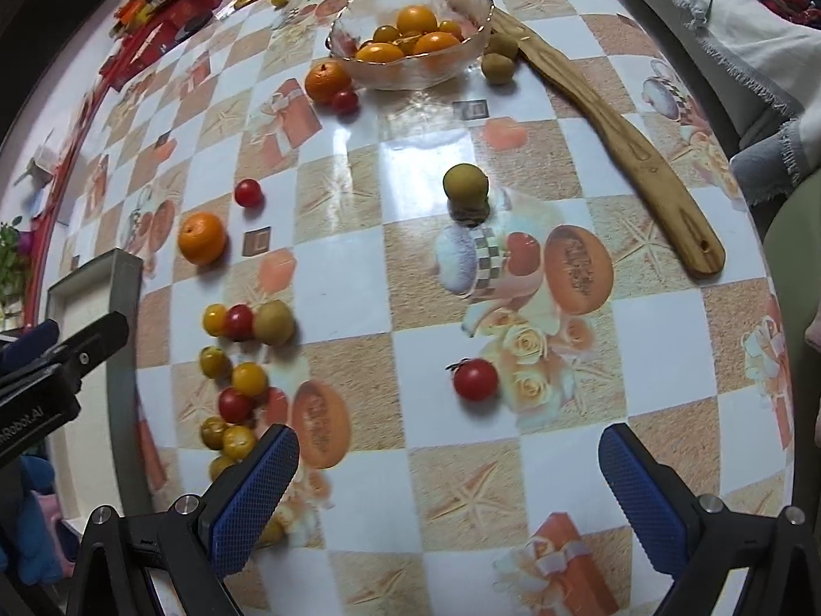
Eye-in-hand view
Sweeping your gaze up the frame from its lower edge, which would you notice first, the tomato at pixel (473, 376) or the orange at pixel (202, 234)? the tomato
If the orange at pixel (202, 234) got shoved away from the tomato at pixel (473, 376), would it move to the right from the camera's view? no
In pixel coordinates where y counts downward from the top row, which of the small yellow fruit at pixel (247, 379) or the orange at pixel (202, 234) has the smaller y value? the orange
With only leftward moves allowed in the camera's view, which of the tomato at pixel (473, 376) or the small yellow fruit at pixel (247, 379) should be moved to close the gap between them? the tomato
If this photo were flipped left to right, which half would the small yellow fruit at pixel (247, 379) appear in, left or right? right
